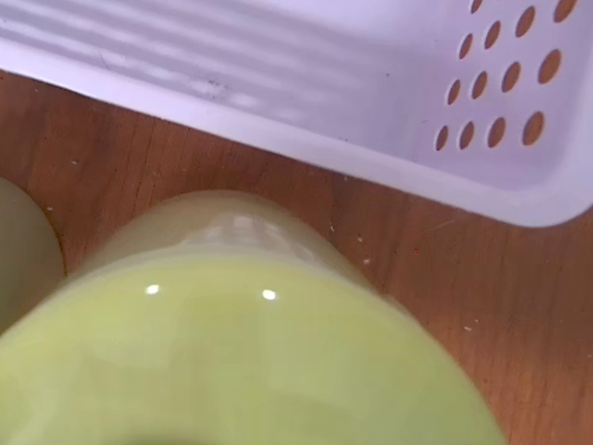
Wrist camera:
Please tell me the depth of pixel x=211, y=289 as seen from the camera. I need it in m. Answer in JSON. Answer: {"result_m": 0.063}
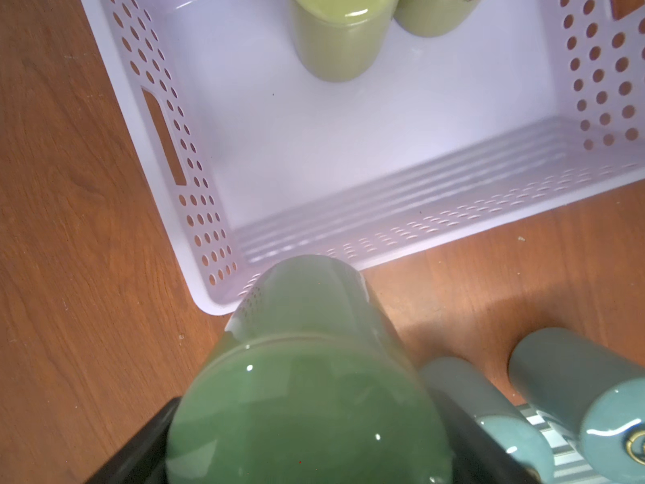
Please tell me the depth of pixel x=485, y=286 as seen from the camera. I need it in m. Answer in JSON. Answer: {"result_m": 0.273}
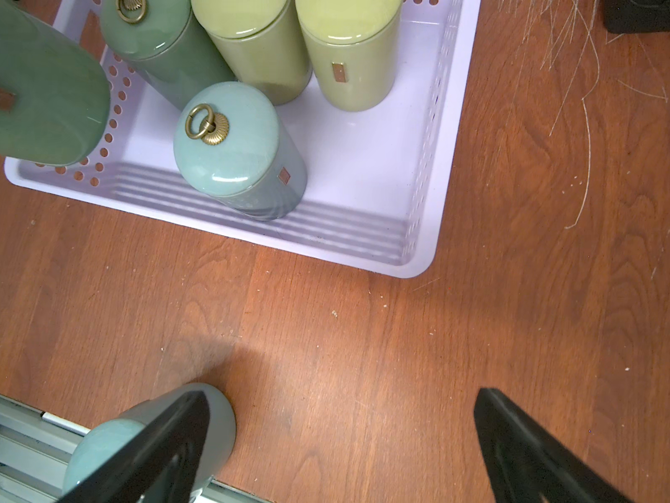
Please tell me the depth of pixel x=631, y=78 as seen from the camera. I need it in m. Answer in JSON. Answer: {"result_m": 0.238}
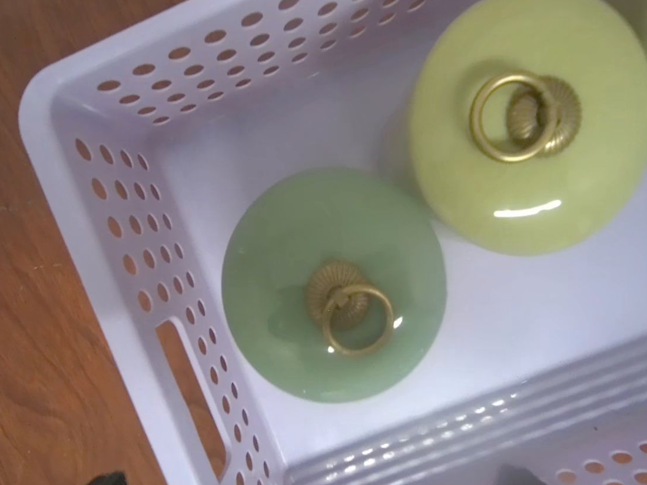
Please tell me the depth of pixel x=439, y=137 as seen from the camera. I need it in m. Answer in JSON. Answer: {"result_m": 0.133}
